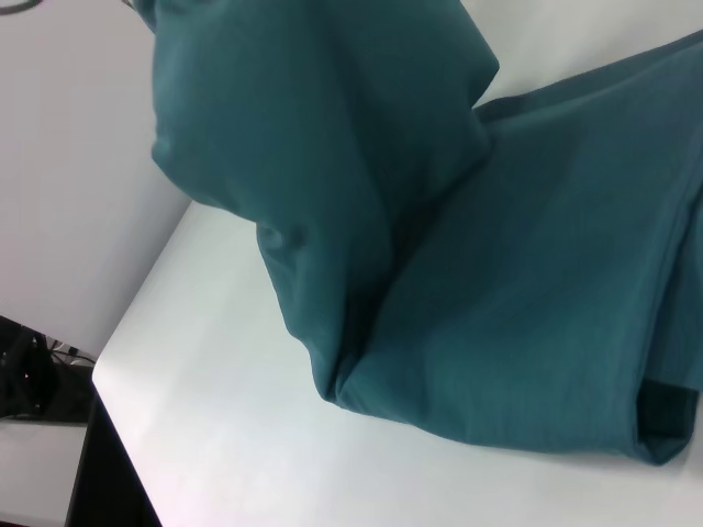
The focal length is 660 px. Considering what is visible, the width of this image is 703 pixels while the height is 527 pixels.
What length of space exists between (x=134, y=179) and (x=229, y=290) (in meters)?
0.324

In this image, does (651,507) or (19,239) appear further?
(19,239)

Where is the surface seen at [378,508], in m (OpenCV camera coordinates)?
(0.010, 0.120, 0.331)

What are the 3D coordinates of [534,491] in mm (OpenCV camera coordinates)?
(71, 91, 270)

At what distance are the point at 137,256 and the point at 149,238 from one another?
2.8cm

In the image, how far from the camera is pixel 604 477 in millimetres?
251

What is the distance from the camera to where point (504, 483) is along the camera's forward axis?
283 millimetres

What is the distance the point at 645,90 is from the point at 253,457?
320 millimetres

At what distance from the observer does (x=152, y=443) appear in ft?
1.944

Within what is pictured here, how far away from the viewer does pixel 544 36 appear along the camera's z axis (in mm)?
437

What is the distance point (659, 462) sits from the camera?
0.771 ft

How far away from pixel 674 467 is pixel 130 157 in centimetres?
78.3

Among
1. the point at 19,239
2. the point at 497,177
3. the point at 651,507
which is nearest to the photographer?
the point at 651,507

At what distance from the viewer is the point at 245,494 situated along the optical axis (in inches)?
17.00

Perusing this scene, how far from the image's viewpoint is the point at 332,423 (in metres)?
0.395

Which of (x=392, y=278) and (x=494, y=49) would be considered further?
(x=494, y=49)

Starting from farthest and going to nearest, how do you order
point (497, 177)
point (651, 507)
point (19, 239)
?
point (19, 239)
point (497, 177)
point (651, 507)

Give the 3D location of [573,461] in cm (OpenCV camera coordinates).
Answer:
(8.5, 7.7, 26.4)

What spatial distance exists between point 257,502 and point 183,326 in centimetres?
30.4

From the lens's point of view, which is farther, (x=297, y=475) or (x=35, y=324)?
(x=35, y=324)

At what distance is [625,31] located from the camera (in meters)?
0.377

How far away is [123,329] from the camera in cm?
86.2

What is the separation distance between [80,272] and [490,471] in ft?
2.366
